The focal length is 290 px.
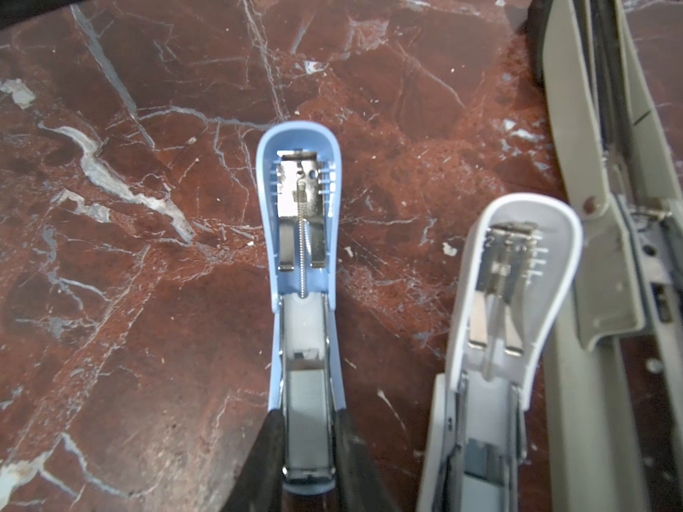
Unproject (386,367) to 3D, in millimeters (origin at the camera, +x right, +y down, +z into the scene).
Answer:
(16, 39, 111)

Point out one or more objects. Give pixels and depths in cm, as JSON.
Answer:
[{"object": "white stapler", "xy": [527, 274], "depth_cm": 9.7}, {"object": "blue stapler", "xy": [302, 310], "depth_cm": 10.1}, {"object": "grey staple strip", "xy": [307, 399], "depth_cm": 9.1}]

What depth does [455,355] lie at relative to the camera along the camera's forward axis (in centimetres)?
9.6

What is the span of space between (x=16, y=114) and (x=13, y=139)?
20mm

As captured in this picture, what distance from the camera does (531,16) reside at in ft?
0.574

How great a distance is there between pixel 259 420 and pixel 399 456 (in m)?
0.050

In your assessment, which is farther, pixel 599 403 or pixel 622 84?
pixel 622 84

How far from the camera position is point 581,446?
99 millimetres

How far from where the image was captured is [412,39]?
17.6cm

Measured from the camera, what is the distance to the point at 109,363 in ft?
0.348

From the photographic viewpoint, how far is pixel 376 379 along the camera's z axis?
0.359 feet

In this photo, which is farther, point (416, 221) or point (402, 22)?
point (402, 22)

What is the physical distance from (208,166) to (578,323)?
16.6cm

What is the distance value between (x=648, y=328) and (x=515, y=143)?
0.090m

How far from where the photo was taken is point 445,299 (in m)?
0.121

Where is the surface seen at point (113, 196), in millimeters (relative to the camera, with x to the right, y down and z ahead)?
(-116, -28, 133)

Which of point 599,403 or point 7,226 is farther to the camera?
point 7,226

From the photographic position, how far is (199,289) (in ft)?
0.389
